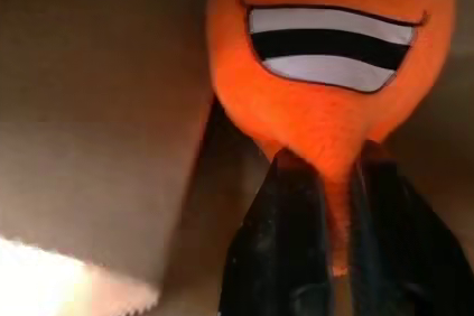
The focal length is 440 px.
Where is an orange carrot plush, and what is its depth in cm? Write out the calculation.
Location: (330, 22)
Opposite edges: (208, 24), (405, 117)
Span in the image = √((405 - 208)² + (117 - 24)²) = 218 px
Physical span ≈ 5.0 cm
Distance = focal length × physical span / span in the image = 440 × 5.0 / 218 = 10.1 cm
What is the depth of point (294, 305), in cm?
6.2
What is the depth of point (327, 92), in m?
0.09
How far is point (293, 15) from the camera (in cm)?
9.6
